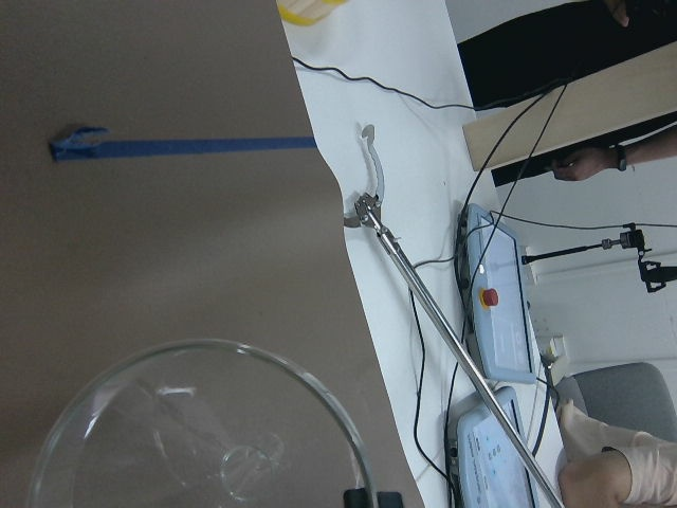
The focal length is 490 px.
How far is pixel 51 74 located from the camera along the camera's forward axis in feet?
0.862

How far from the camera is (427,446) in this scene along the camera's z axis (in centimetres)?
66.1

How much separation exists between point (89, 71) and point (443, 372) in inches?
23.78

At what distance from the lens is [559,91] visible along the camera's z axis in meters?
0.846

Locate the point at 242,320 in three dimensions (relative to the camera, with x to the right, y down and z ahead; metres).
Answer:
(-0.064, 0.042, 0.330)

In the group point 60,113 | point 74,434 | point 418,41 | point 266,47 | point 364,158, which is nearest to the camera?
point 74,434

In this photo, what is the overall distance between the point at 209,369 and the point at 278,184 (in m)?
0.192

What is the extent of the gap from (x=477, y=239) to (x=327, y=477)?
66.8 centimetres

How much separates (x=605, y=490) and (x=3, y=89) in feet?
3.831

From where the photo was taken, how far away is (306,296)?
0.382 meters

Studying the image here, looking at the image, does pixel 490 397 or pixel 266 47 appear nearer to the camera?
pixel 266 47

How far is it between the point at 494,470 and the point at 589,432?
0.758 m

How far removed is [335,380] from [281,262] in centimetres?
10.4

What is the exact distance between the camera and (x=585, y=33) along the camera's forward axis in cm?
111.3

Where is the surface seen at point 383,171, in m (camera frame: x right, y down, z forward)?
(0.063, -0.121, 0.703)

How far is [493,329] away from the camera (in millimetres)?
814

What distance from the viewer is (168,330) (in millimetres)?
286

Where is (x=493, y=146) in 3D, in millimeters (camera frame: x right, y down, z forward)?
(290, -207, 924)

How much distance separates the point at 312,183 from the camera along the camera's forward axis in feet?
1.360

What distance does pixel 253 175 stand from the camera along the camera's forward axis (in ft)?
1.193

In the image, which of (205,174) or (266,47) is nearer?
(205,174)

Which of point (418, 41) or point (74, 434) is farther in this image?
point (418, 41)

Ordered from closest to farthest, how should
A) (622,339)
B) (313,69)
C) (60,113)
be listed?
1. (60,113)
2. (313,69)
3. (622,339)
